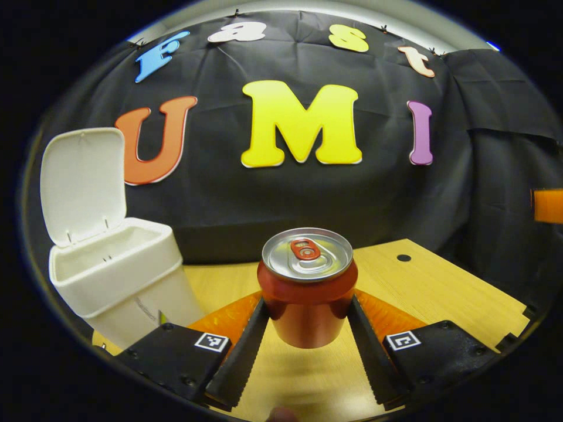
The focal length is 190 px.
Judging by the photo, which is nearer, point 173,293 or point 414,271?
point 173,293

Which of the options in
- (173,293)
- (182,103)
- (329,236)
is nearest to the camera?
(329,236)

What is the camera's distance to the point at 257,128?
445 millimetres

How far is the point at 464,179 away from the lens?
490 millimetres

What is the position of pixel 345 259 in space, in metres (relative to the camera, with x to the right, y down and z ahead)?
(0.035, 0.031, 0.097)

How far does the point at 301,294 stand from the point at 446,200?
797mm

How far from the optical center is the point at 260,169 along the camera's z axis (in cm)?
47.5

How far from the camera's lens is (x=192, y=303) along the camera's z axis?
0.678ft

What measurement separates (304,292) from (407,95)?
2.507 feet

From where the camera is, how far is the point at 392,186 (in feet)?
1.70

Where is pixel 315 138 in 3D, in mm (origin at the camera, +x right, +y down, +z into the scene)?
(86, -222, 464)

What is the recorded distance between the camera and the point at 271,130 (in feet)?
1.48

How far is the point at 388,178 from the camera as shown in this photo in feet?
1.68

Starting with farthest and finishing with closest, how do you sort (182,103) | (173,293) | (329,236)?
1. (182,103)
2. (173,293)
3. (329,236)

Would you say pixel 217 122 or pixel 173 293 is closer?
pixel 173 293

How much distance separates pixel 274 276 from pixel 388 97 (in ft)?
2.31

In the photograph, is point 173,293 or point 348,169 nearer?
point 173,293

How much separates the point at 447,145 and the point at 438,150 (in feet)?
0.22

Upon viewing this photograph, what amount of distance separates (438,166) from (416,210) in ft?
0.73

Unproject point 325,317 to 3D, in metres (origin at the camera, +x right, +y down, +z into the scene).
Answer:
(0.024, 0.073, 0.094)

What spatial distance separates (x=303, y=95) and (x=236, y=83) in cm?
20.2

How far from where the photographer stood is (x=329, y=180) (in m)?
0.50

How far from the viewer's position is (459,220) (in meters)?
0.55
